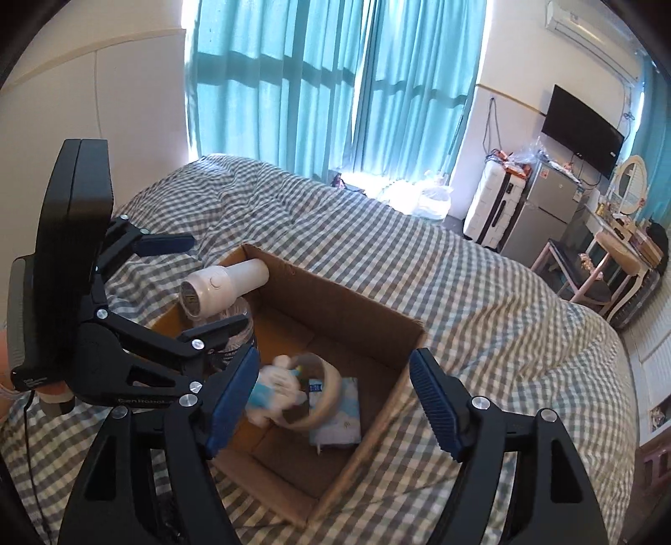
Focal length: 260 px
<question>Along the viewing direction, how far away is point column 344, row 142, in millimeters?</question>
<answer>The range from the camera to point column 344, row 142 is 1905 mm.</answer>
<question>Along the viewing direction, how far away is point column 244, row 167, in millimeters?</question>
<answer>The range from the camera to point column 244, row 167 is 645 mm.</answer>
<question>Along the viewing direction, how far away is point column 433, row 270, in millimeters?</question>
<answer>The range from the camera to point column 433, row 270 is 412 mm.</answer>
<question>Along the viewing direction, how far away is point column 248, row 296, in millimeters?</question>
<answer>The range from the camera to point column 248, row 296 is 313 mm.</answer>
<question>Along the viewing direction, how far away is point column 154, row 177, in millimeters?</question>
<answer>The range from the camera to point column 154, row 177 is 666 mm.</answer>
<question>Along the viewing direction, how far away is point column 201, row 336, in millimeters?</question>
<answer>The range from the camera to point column 201, row 336 is 137 mm.</answer>
